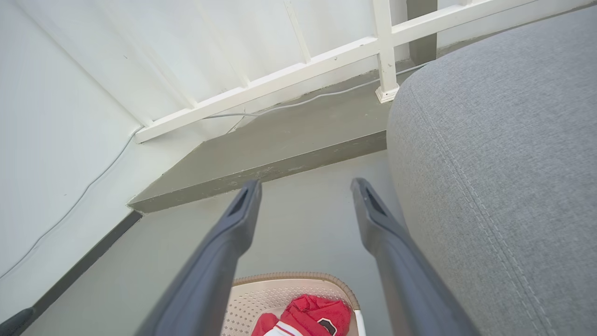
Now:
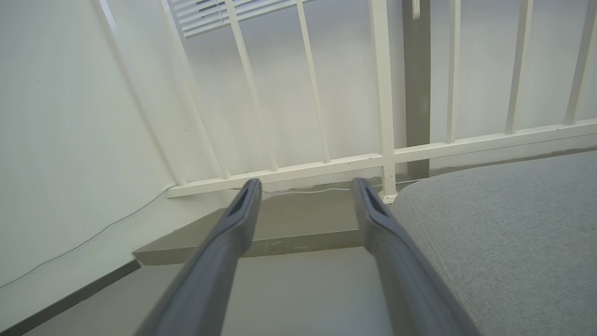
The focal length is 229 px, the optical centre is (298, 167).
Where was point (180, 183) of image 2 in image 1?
[145, 124]
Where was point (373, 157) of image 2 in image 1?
[366, 44]
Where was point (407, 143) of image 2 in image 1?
[409, 12]
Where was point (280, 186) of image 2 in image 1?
[262, 104]
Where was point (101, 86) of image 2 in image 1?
out of view
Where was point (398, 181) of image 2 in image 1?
[399, 70]
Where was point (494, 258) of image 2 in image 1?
[555, 172]
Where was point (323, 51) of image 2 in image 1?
out of view
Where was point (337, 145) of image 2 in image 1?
[320, 38]
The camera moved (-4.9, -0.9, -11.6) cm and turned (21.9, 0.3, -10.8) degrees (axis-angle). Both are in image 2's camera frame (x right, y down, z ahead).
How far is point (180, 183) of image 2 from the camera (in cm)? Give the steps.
Match in image 1: (145, 124)
Lens distortion: small
Corrected for the turn = (145, 124) rotated by (-21.9, -0.3, 10.8) degrees = (149, 184)
Parallax in x = 149 - 180 = -31 px
Pixels from centre = 149 - 298 = -149 px
Depth = (focal length * move right - pixels from centre * move ahead) / parallax = (229 * (-4.9) - (-149) * (-11.6)) / (-31) = (-1122.1 - 1728.4) / (-31) = -2850.5 / (-31) = 92.0 cm
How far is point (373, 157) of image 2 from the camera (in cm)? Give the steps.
Match in image 1: (366, 44)
Lens distortion: small
Corrected for the turn = (366, 44) rotated by (-21.9, -0.3, 10.8) degrees = (369, 154)
Parallax in x = 369 - 373 = -4 px, too small to triangulate
Estimated depth ~ 76.2 cm
